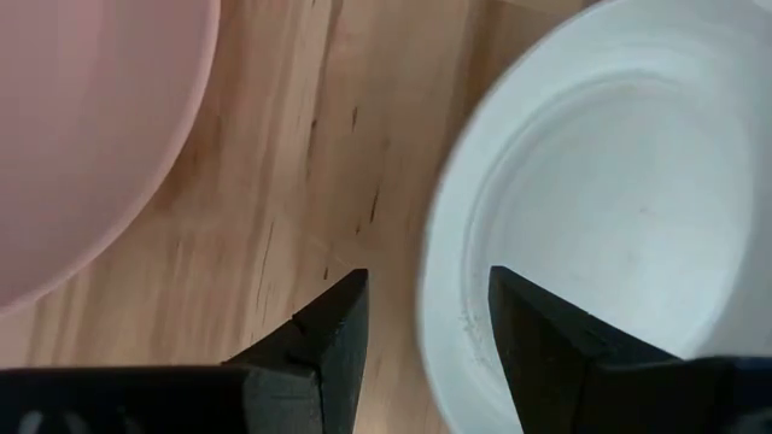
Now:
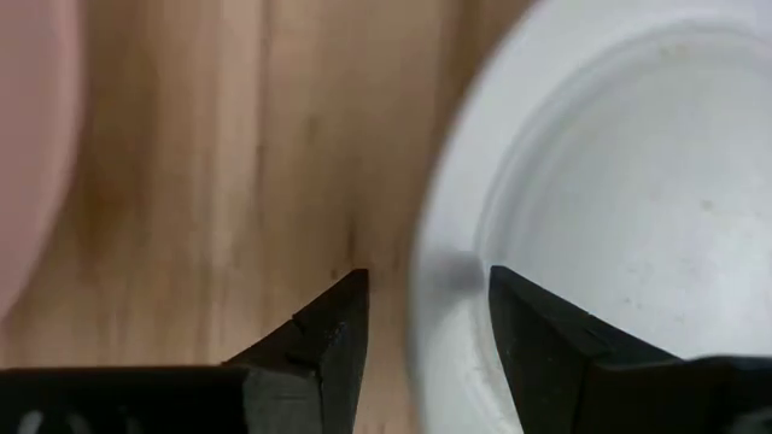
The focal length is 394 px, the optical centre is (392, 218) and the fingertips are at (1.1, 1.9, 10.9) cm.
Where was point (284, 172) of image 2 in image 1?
[329, 147]
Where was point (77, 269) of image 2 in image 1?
[159, 203]
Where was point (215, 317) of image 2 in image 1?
[259, 259]
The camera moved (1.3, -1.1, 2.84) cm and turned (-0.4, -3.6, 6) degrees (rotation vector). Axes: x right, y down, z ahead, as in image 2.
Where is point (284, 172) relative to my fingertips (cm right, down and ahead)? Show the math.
Same point in image 1: (329, 147)
Lens distortion: small
Corrected for the turn = (329, 147) rotated by (0.4, 3.6, -6) degrees = (347, 150)
Shift in x = 347 - 284 = 63 px
Pixels from centre = 347 - 392 = -45 px
Depth = (focal length * move right - pixels from centre * move ahead) / shift = (394 * 1.3 - (-45) * 2.84) / 63 = (512.2 - (-127.8)) / 63 = 640 / 63 = 10.2 cm
Right of the camera = (x - centre x) * depth / focal length = (284 - 392) * 10.2 / 394 = -2.8 cm
Down from the camera = (y - centre y) * depth / focal length = (172 - 218) * 10.2 / 394 = -1.2 cm
Offset = (right, down, depth) - fingertips = (-2.8, -1.2, 10.2) - (1.1, 1.9, 10.9) = (-3.9, -3.1, -0.7) cm
Is that point where the fingertips would close? no
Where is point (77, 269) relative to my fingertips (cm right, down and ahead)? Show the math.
Same point in image 1: (159, 203)
Lens distortion: small
Corrected for the turn = (159, 203) rotated by (0.4, 3.6, -6) degrees = (191, 223)
Shift in x = 191 - 77 = 114 px
Pixels from centre = 191 - 392 = -201 px
Depth = (focal length * move right - pixels from centre * move ahead) / shift = (394 * 1.3 - (-201) * 2.84) / 114 = (512.2 - (-570.84)) / 114 = 1083.04 / 114 = 9.5 cm
Right of the camera = (x - centre x) * depth / focal length = (77 - 392) * 9.5 / 394 = -7.6 cm
Down from the camera = (y - centre y) * depth / focal length = (269 - 218) * 9.5 / 394 = 1.2 cm
Offset = (right, down, depth) - fingertips = (-7.6, 1.2, 9.5) - (1.1, 1.9, 10.9) = (-8.7, -0.7, -1.4) cm
Is that point where the fingertips would close? no
